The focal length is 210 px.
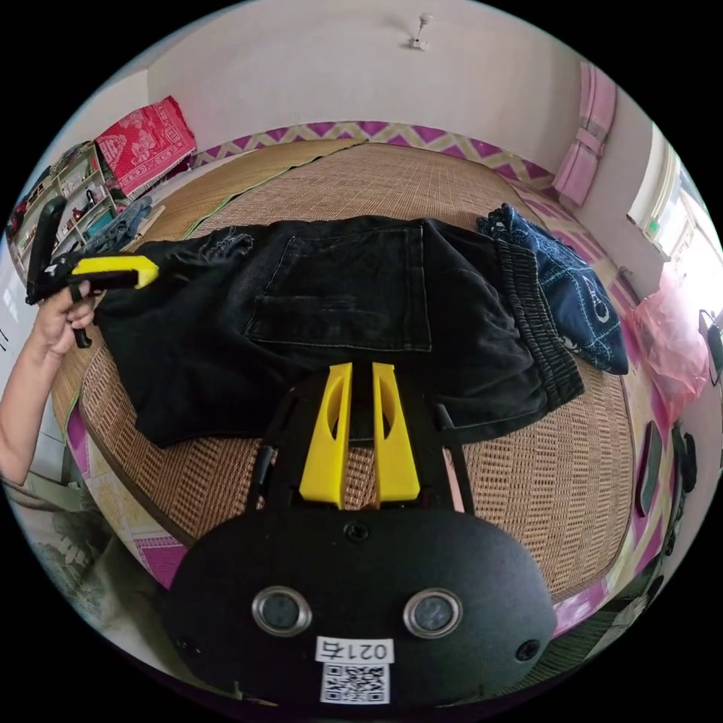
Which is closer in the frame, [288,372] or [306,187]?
[288,372]

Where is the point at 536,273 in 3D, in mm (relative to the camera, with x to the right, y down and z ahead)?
(310, -167, 289)

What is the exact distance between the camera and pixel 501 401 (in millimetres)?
257

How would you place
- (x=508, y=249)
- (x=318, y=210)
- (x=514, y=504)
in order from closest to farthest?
(x=514, y=504) → (x=508, y=249) → (x=318, y=210)

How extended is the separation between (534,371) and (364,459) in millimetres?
280

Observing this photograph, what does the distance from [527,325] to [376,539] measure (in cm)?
36.3

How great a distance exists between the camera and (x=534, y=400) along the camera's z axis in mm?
258

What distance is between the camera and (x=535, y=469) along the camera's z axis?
24.9 cm

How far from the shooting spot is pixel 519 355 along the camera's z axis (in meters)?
0.263

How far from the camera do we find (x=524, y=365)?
26.0 centimetres

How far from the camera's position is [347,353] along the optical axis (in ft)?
0.957

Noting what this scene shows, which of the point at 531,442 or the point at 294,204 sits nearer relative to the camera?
the point at 531,442

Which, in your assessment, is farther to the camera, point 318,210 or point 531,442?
point 318,210

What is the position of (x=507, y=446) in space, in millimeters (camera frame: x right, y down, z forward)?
(216, 121, 266)

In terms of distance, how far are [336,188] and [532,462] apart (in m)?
0.992

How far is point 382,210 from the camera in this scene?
54.8 cm

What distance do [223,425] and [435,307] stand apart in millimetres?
355

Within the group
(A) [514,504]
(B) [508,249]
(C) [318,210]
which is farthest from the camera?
(C) [318,210]

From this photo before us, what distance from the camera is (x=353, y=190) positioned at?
634mm

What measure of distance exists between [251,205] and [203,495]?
86.3 centimetres

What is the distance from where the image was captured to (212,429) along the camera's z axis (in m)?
0.255

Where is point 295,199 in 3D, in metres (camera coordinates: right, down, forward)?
(-0.240, -0.579, 0.587)

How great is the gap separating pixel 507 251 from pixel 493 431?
326 millimetres
